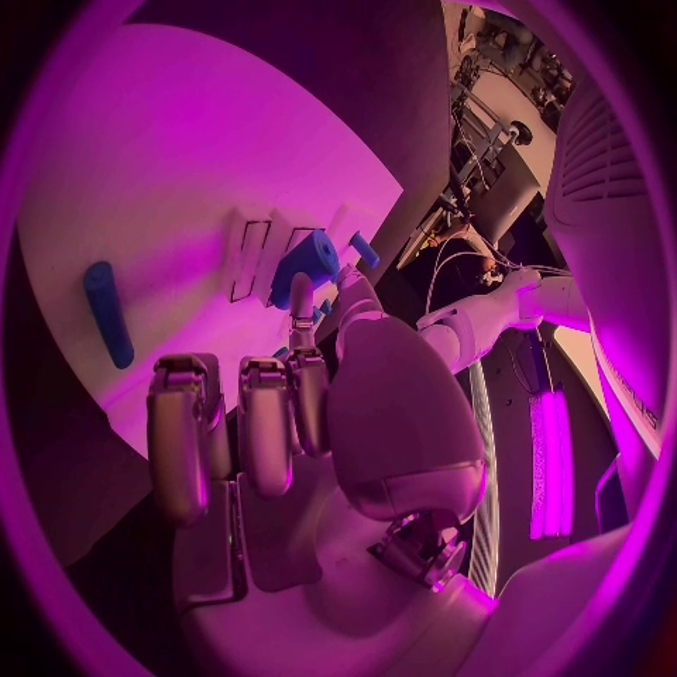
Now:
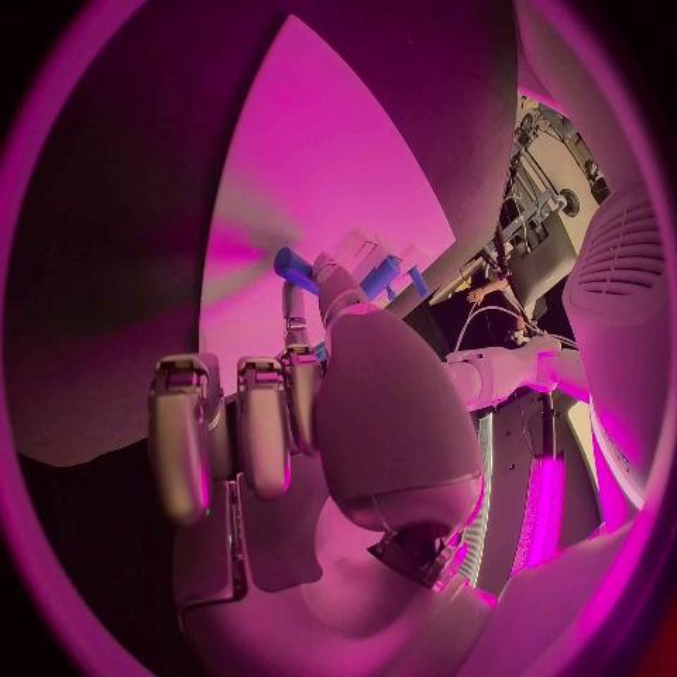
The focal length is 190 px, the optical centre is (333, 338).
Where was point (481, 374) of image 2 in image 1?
[458, 332]
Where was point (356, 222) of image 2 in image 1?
[229, 201]
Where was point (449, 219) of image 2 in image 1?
[386, 163]
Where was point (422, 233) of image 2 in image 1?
[352, 188]
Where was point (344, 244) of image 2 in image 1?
[229, 238]
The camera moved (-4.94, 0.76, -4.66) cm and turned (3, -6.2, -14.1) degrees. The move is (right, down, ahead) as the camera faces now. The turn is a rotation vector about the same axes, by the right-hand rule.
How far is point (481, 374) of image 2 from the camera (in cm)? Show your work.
In image 1: (458, 332)
Lens distortion: too large to triangulate
Estimated depth ≈ 32.5 cm
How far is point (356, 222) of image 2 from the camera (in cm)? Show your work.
In image 1: (229, 201)
Lens distortion: too large to triangulate
Estimated depth ≈ 13.9 cm
